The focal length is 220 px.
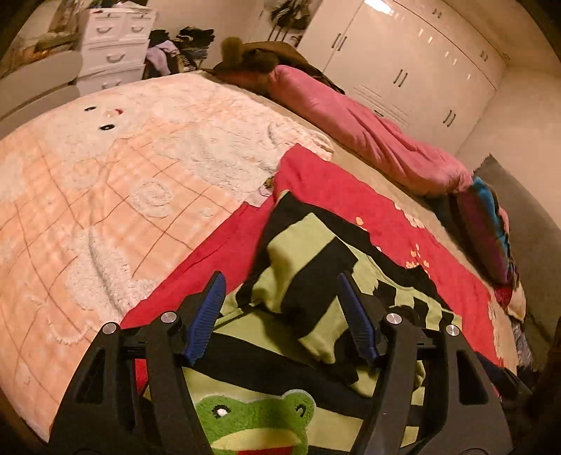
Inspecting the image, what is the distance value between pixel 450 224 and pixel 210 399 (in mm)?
943

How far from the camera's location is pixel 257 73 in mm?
759

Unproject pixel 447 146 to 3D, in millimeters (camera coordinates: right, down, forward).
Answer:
(2133, -983, 2017)

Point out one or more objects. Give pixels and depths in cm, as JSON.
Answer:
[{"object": "red cloth", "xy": [316, 182], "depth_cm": 38.2}, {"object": "small green-and-black striped sweater", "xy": [309, 280], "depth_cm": 17.6}, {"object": "pink duvet", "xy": [358, 130], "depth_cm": 68.6}]

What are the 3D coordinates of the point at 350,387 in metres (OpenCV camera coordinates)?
(0.068, 0.160, 0.156)

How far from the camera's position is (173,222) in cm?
22.9

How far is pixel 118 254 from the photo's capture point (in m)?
0.171

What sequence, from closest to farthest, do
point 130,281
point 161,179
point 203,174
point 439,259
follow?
point 130,281 < point 161,179 < point 203,174 < point 439,259

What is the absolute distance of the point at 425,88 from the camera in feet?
5.619

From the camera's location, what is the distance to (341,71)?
1.924 m

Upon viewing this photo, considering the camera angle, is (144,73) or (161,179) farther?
(144,73)

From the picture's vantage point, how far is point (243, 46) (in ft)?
2.189

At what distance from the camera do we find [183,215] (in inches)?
9.51

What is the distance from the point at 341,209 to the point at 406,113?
2.467 metres

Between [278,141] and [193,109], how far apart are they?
232 mm

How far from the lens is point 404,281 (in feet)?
1.031

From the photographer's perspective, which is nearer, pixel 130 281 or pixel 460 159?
pixel 130 281

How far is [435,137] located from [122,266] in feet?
9.835
